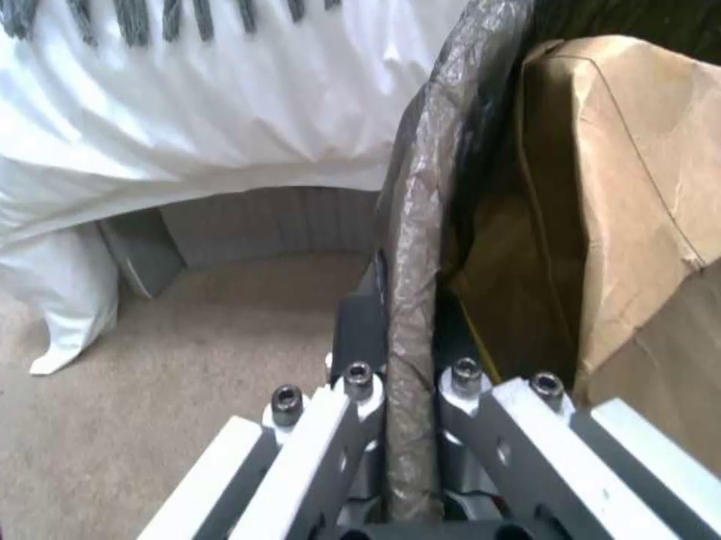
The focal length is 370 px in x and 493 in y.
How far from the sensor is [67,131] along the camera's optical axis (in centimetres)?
47.9

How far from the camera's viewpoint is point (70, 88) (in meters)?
0.455

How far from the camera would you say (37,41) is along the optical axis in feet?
1.426

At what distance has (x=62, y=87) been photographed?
1.492 ft

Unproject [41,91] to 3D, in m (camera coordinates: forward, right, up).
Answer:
(0.459, -0.397, 0.172)

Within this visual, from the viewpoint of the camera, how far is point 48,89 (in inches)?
18.02

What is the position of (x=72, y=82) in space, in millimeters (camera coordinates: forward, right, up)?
(451, -352, 177)

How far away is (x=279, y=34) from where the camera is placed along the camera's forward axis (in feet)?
1.299

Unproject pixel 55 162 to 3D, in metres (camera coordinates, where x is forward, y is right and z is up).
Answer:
(0.493, -0.407, 0.112)

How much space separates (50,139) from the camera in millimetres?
482

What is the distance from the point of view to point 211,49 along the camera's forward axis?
412 millimetres

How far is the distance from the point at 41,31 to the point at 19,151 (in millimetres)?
131

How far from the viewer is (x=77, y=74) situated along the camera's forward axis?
1.466ft
